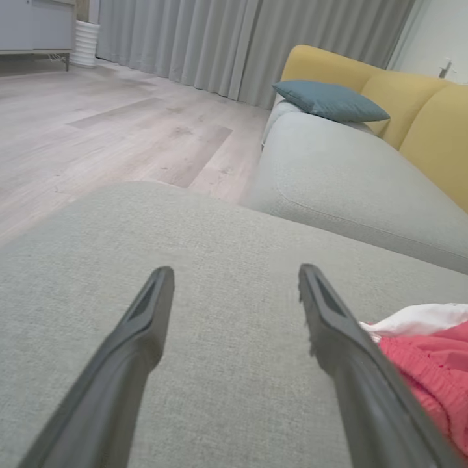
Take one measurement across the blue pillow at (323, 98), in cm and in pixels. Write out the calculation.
Real span ≈ 66.6 cm
Edges: (273, 86), (389, 115)
Span in pixels = √((389 - 273)² + (115 - 86)²) = 120 px
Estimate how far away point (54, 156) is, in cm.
125.6
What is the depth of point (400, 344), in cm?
21.7
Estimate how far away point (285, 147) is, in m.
0.916
